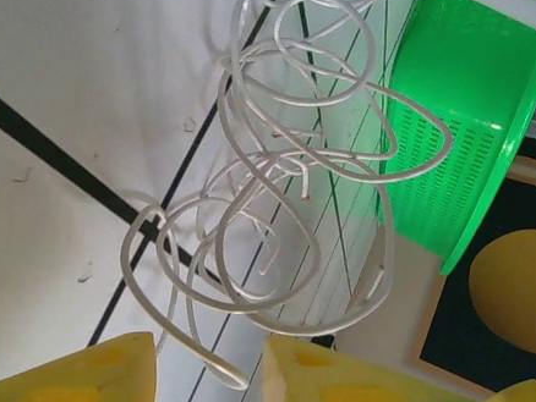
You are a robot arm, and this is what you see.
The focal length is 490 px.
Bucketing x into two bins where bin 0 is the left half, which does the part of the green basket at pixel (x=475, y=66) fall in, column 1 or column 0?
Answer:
column 1
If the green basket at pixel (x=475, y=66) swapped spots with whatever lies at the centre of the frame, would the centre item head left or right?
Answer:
right
